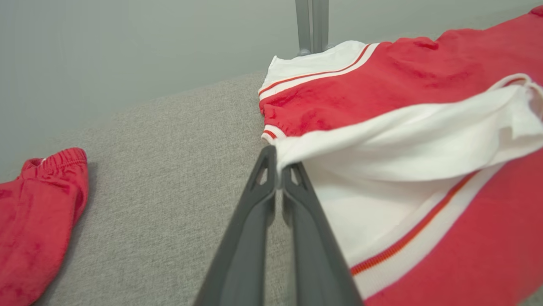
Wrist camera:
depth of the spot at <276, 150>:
9.8 cm
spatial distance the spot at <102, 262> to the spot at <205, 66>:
52.3 cm
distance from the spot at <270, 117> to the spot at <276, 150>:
11.8 cm
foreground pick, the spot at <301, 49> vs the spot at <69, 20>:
the spot at <69, 20>
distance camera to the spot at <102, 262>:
16.3 cm
